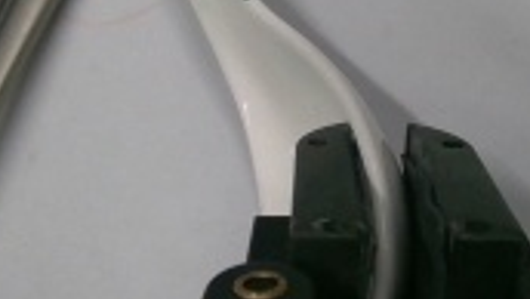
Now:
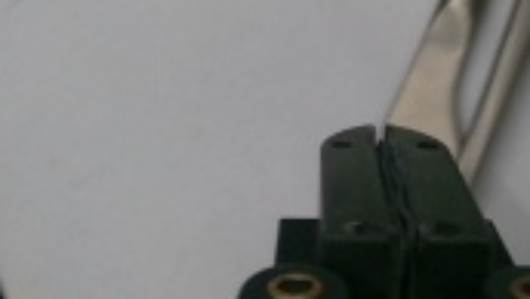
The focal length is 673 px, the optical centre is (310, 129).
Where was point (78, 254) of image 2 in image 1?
out of view
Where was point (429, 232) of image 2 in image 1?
on the gripper
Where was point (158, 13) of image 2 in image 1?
out of view
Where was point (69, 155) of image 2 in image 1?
out of view
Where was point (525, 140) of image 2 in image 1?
[8, 188]
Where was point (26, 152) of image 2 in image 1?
out of view
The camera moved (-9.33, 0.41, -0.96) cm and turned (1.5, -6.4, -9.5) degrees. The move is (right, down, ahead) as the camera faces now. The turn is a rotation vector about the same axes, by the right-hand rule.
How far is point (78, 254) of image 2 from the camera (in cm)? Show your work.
Same point in image 1: out of view, so can't triangulate
Depth by eye: about 15.5 cm
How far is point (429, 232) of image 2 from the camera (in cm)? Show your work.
Same point in image 1: it moves with the camera, so can't triangulate
Depth by eye: about 7.6 cm
